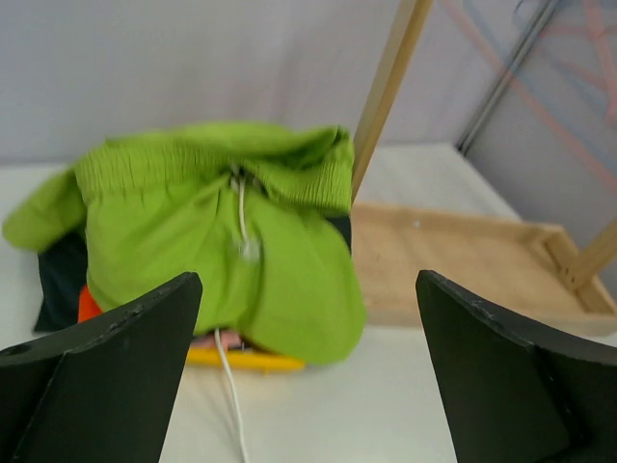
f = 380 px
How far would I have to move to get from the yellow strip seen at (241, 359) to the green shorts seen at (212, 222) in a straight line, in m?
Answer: They're about 0.173 m apart.
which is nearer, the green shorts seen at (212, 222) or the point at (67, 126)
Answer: The green shorts seen at (212, 222) is nearer.
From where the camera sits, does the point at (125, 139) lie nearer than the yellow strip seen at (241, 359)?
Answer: Yep
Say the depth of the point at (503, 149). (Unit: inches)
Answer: Looks like 38.8 in.
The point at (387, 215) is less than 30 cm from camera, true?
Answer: Nope
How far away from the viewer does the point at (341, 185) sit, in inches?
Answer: Estimated at 17.3 in.
